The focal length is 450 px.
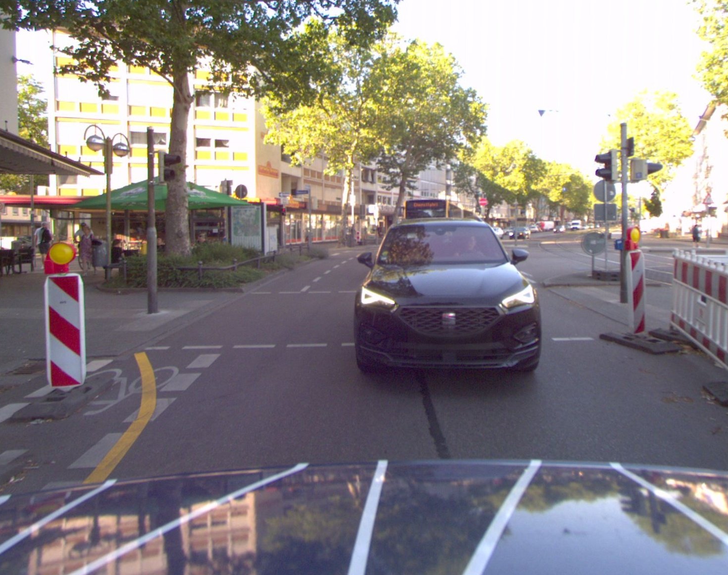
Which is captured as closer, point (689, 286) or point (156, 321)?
point (689, 286)

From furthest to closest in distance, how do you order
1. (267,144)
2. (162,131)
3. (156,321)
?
(162,131) → (267,144) → (156,321)

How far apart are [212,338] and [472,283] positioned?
14.4 feet

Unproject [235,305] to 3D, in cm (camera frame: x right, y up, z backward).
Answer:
(-278, -35, -1009)

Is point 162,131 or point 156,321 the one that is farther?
point 162,131

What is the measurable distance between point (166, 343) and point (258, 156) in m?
28.2

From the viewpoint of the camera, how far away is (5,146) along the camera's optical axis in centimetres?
1052

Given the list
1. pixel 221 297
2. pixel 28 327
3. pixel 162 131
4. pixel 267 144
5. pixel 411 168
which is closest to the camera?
pixel 28 327

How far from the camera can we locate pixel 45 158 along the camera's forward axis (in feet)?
42.6

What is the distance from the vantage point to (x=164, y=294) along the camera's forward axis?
10977 millimetres

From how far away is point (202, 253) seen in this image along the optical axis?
13.6 m

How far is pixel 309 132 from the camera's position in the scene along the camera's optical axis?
90.9 ft

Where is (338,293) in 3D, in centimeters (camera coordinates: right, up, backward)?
(-61, -12, -1124)

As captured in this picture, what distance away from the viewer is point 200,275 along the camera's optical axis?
36.3 feet

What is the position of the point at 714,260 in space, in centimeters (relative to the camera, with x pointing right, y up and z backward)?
(1613, 127, -2015)

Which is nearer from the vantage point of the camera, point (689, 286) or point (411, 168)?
point (689, 286)

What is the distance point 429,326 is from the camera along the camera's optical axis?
3.88 meters

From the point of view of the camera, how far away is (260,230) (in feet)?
56.2

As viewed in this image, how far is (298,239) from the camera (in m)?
40.7

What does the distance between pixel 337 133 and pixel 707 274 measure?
106ft

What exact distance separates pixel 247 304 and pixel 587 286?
8107mm

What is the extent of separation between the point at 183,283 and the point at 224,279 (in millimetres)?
957

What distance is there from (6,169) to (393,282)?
53.7 ft
